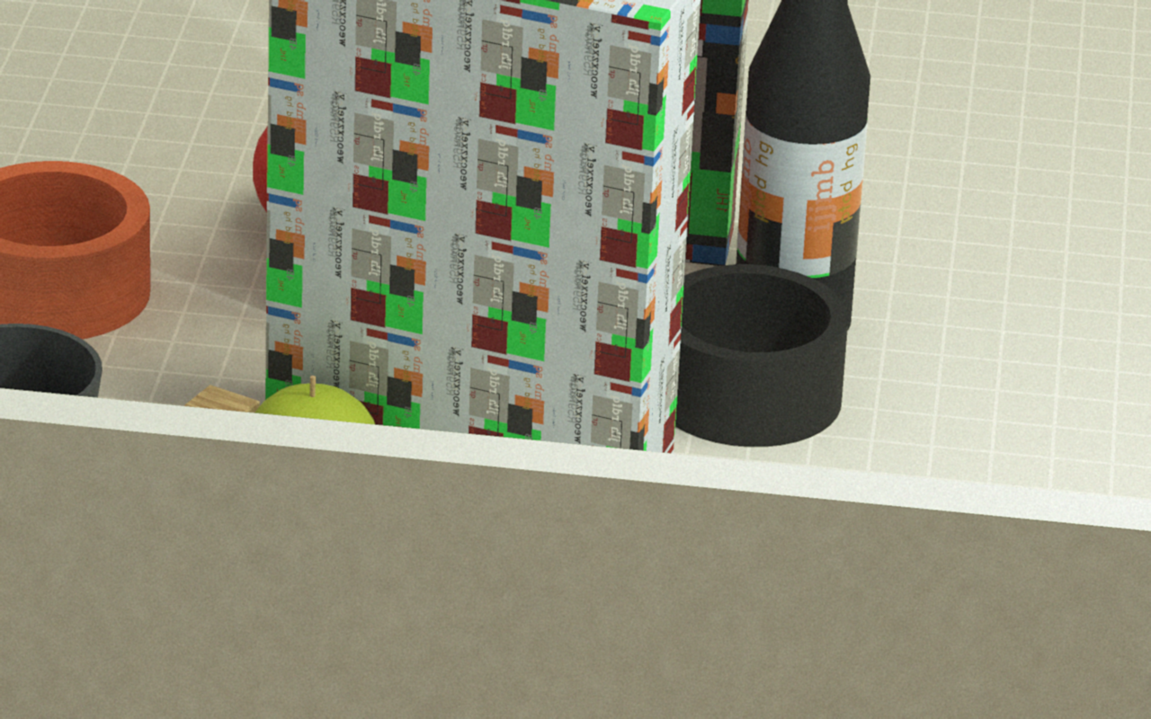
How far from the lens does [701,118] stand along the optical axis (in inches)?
97.54

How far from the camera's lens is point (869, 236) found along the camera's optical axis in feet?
8.375

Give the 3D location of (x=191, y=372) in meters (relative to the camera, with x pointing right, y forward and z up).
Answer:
(-0.188, 2.409, -0.006)

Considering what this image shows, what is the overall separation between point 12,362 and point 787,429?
374 millimetres

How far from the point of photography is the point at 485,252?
2.258 m

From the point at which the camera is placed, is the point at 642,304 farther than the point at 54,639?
Yes

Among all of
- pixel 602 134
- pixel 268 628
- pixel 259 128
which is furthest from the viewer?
pixel 259 128

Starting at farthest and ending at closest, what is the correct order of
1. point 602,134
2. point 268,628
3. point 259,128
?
point 259,128, point 602,134, point 268,628

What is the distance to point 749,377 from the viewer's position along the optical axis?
2.350m

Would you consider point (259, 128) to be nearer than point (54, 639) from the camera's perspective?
No

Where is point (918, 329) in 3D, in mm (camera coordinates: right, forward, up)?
(172, 2473, 15)

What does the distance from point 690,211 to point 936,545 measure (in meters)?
0.772

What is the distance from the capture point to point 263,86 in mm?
2668

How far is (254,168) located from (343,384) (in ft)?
0.727

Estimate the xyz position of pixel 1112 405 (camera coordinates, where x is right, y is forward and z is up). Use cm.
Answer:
(26.3, 241.7, -2.3)

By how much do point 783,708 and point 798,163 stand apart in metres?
0.646

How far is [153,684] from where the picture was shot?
182.2cm

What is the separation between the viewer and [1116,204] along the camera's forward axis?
2593 millimetres

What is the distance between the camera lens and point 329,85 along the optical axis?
2.243 metres

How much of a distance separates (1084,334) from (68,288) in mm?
508

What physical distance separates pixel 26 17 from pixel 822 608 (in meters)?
1.072

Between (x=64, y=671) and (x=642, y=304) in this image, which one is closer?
(x=64, y=671)

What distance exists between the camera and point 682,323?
241.2cm
